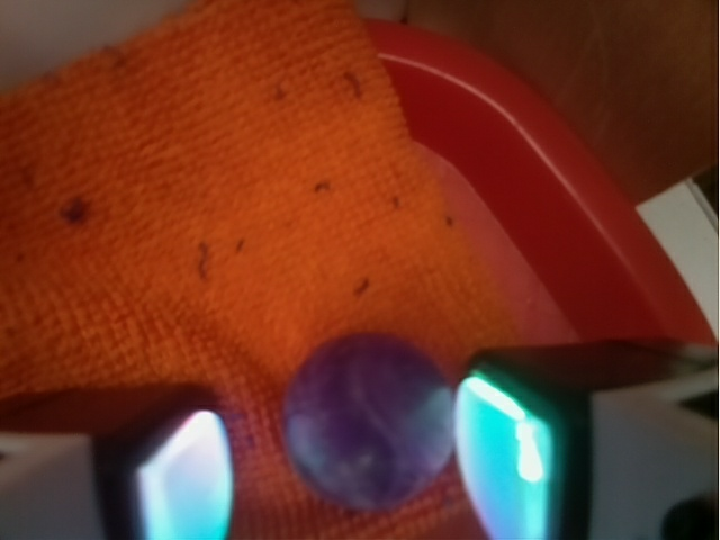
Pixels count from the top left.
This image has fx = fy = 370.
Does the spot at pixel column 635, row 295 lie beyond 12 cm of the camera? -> Nope.
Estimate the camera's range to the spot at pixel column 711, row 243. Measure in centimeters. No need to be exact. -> Maybe 9 cm.
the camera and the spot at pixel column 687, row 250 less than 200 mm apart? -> Yep.
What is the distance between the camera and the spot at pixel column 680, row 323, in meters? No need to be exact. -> 0.06 m or so.
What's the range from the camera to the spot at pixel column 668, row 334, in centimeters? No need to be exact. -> Its depth is about 6 cm.
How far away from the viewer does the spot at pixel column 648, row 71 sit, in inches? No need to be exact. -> 2 in or so.
